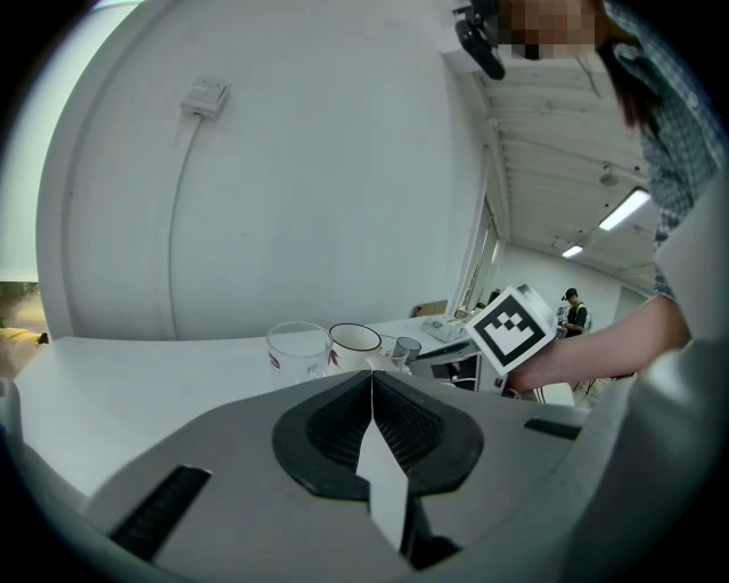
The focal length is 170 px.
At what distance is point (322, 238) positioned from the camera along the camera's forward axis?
0.487 meters

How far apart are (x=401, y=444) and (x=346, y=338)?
0.659 ft

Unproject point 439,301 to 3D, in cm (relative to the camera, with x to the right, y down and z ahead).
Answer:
(57.1, 9.3, 130.4)

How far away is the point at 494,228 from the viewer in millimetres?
3212

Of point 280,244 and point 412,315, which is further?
point 412,315

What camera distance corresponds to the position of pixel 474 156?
1.116 m

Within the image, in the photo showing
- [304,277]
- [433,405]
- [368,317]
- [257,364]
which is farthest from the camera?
[368,317]

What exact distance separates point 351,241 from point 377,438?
0.523 metres

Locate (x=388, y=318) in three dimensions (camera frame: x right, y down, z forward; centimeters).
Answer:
(11.2, 14.8, 86.8)

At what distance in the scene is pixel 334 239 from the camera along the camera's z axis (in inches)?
20.25

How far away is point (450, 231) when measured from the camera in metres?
1.103

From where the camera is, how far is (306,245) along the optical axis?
46.0cm

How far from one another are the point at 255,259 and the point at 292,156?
275 millimetres

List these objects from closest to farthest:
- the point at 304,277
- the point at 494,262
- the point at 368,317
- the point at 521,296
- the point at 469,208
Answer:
the point at 521,296, the point at 304,277, the point at 368,317, the point at 469,208, the point at 494,262

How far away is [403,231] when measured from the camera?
738 mm

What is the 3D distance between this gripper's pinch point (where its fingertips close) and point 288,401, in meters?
0.063

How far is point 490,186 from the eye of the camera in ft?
6.104

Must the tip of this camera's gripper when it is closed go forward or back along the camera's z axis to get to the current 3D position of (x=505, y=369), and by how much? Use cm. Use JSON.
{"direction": "forward", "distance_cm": 2.1}

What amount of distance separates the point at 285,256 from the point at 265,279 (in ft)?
0.258

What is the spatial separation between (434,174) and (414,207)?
0.269m

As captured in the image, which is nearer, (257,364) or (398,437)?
(398,437)

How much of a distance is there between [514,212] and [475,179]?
253.2 cm

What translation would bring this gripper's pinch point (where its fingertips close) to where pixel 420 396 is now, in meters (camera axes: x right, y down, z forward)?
(0.017, -0.003, -0.039)

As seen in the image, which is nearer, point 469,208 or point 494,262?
point 469,208

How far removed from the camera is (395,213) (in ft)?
2.183

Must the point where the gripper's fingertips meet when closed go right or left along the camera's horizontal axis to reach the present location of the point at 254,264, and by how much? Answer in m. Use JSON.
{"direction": "left", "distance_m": 0.287}

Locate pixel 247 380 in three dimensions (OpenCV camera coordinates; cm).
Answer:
(-18.4, 14.1, 21.4)
